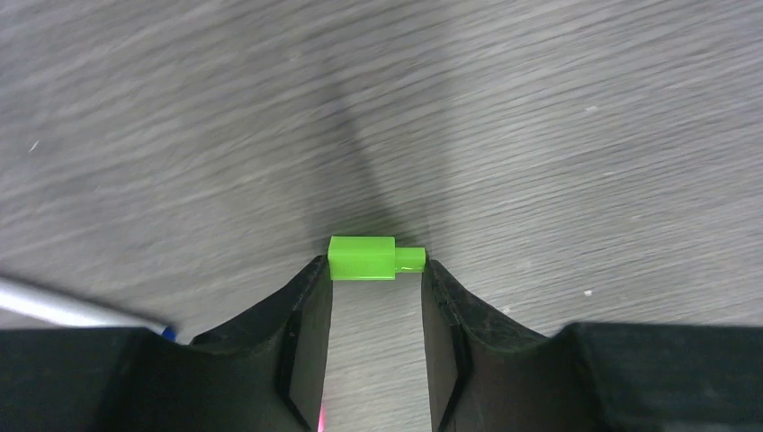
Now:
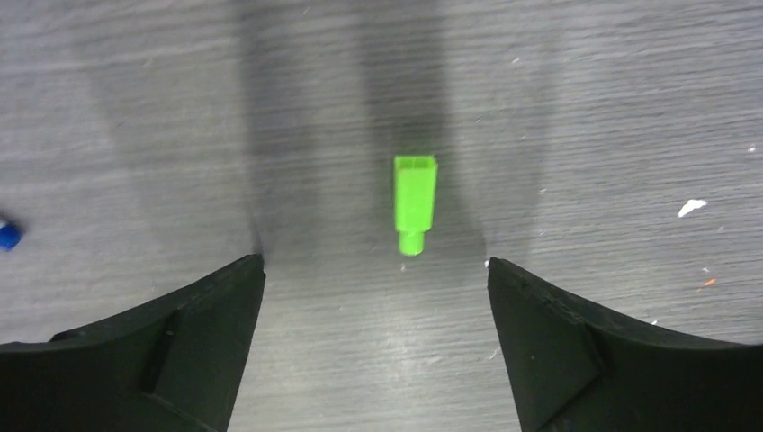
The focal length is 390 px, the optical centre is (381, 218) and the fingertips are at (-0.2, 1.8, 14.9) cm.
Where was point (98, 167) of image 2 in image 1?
[230, 269]
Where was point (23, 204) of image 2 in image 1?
[176, 309]
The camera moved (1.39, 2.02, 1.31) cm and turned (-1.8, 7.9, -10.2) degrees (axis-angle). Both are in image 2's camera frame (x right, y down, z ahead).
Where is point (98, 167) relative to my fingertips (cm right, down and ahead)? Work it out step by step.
Match in image 1: (230, 269)
Lens distortion: small
Without the rotation = (230, 269) rotated by (1.8, -7.9, 10.2) degrees = (159, 225)
Parallax in x = 159 - 98 = 61 px
Pixels from centre = 159 - 381 = -222 px
Depth = (focal length * move right - pixels from centre * move ahead) / parallax = (390 * 1.39 - (-222) * 1.31) / 61 = (542.1 - (-290.82)) / 61 = 832.92 / 61 = 13.7 cm
Right of the camera: about -10.1 cm
Down from the camera: about -1.8 cm
From the fingertips = (right, down, depth) - fingertips = (-10.1, -1.8, 13.7) - (-0.2, 1.8, 14.9) = (-9.9, -3.6, -1.2) cm
Between the fingers? no
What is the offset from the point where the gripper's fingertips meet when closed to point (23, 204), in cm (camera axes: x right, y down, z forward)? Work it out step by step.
Match in image 1: (176, 309)
Lens distortion: small
Without the rotation = (176, 309) rotated by (1.8, -7.9, 10.2) degrees = (90, 258)
Parallax in x = 90 - 23 = 67 px
Pixels from centre = 90 - 381 = -291 px
Depth = (focal length * move right - pixels from centre * move ahead) / parallax = (390 * 1.39 - (-291) * 1.31) / 67 = (542.1 - (-381.21)) / 67 = 923.31 / 67 = 13.8 cm
Right of the camera = (x - centre x) * depth / focal length = (23 - 381) * 13.8 / 390 = -12.7 cm
Down from the camera = (y - centre y) * depth / focal length = (204 - 218) * 13.8 / 390 = -0.5 cm
From the fingertips = (right, down, depth) - fingertips = (-12.7, -0.5, 13.8) - (-0.2, 1.8, 14.9) = (-12.5, -2.3, -1.1) cm
Between the fingers? no
